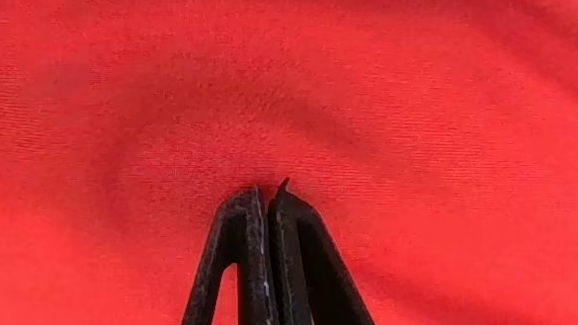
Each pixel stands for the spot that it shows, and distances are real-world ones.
Distance (the spot at (575, 214), the spot at (219, 86)): 0.106 meters
measured depth of the spot at (575, 214): 0.190 meters
estimated depth of the spot at (557, 302): 0.187 meters
larger camera distance the spot at (110, 171) or the spot at (550, 284): The spot at (550, 284)
range to the spot at (304, 152): 0.166 meters
distance from the spot at (557, 302) to the spot at (575, 291): 0.006 meters
camera depth of the spot at (219, 86): 0.161 meters
sensor-to-spot at (575, 291) distance: 0.189 meters
